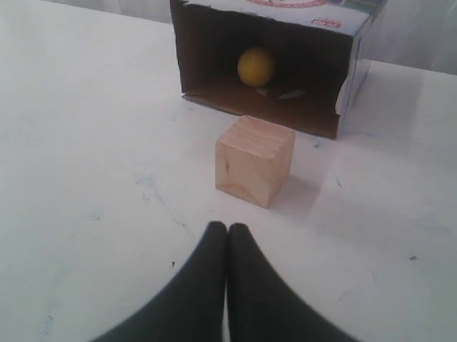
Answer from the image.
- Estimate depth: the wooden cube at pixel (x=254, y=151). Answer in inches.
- 12.6 inches.
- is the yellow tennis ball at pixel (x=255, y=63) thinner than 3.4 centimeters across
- No.
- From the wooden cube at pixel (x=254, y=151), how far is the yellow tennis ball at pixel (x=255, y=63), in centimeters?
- 23.9 centimeters.
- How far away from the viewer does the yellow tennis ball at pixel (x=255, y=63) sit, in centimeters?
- 51.9 centimeters.
